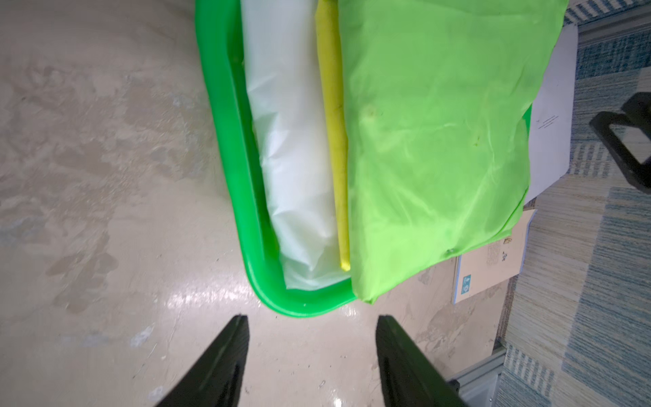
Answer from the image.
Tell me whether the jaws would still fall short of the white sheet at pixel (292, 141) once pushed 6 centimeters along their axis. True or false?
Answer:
True.
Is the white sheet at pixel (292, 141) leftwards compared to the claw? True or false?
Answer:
True.
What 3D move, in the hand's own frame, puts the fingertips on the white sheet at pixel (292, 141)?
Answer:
2.1 centimeters to the left, then 4.4 centimeters up, then 12.1 centimeters forward.
